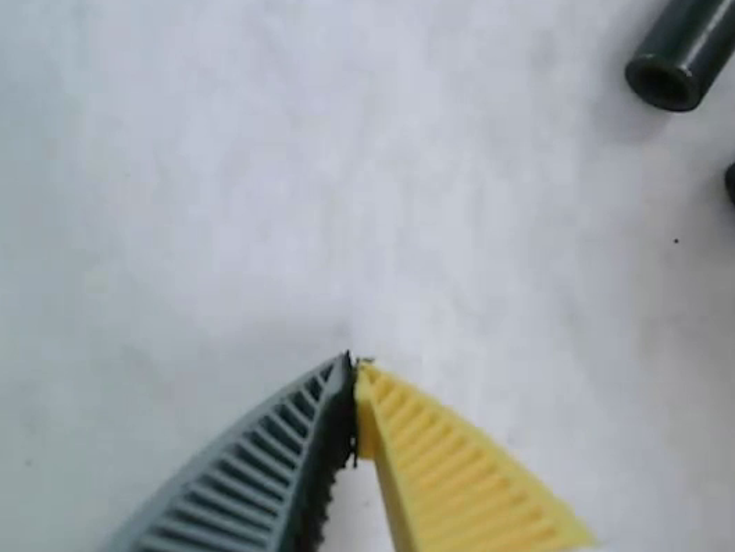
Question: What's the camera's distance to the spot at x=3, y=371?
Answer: 157 millimeters

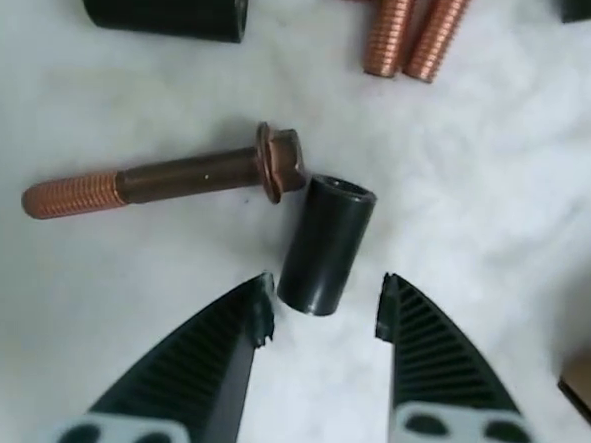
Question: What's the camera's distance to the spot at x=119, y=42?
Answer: 121 millimeters

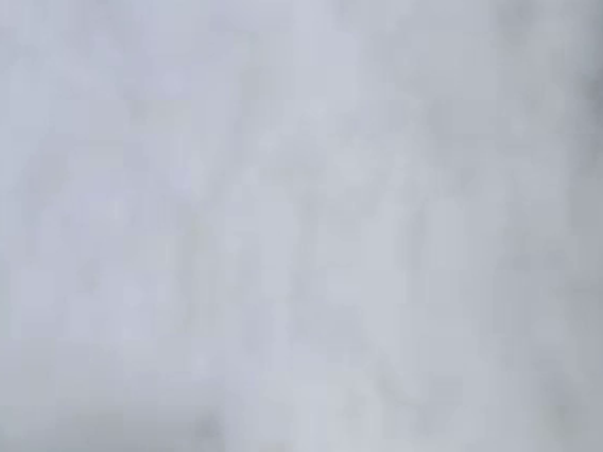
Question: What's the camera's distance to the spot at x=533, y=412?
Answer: 141 millimeters

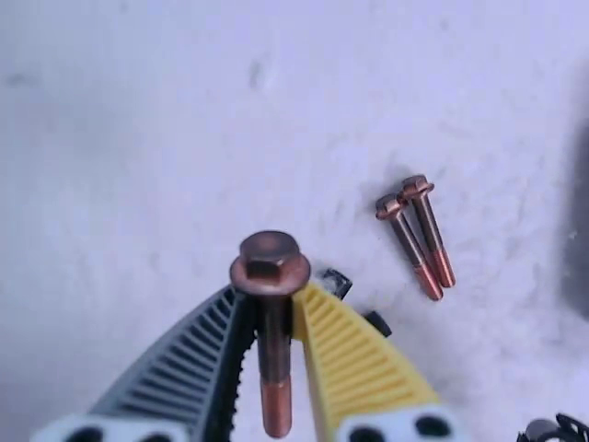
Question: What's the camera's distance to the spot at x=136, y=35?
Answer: 241 millimeters

